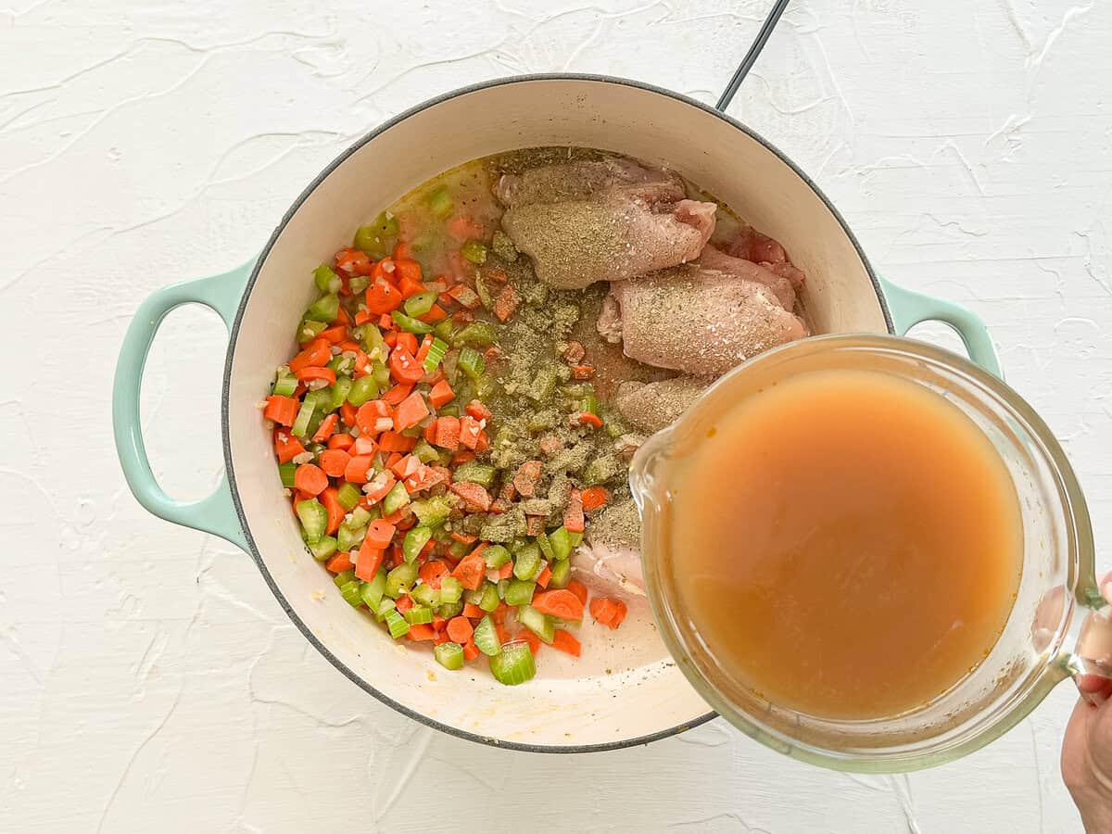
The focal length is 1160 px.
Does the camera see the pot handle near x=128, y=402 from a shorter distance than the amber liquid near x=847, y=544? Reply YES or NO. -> NO
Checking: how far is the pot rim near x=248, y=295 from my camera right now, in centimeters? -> Roughly 50.1 centimeters from the viewpoint.
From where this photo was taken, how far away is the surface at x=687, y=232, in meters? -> I'd say 0.543 meters.
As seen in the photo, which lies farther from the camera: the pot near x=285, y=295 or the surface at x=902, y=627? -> My answer is the pot near x=285, y=295.
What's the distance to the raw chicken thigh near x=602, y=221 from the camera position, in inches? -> It's roughly 21.4 inches from the lens.
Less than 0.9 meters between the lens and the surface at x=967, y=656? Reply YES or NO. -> YES
